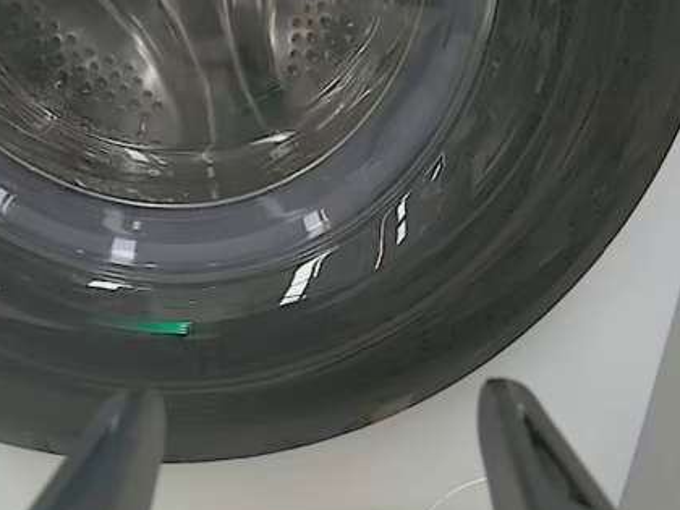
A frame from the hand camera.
Identify the one closer to the camera: the spot at pixel (151, 217) or the spot at pixel (198, 509).
1. the spot at pixel (151, 217) 2. the spot at pixel (198, 509)
1.
Say the depth of the spot at pixel (300, 131).
1. 430 mm 2. 720 mm 3. 257 mm
1.
Checking: how far is the spot at pixel (209, 97) from my camera right now?
1. 420 mm 2. 1840 mm 3. 880 mm
1.
What is the distance between the camera and the spot at pixel (562, 208)?
1. 96 mm 2. 243 mm 3. 387 mm 4. 153 mm
3.
Estimate depth: the spot at pixel (177, 18).
1. 196 mm 2. 399 mm 3. 1652 mm 4. 812 mm
2.
How far into the scene is the spot at pixel (162, 162), counting from the camera?
1. 192 mm 2. 286 mm 3. 426 mm 4. 129 mm
3.
How far does the spot at pixel (198, 509) sit from the spot at pixel (177, 18)?
1. 201 mm 2. 437 mm 3. 644 mm 4. 296 mm
4.
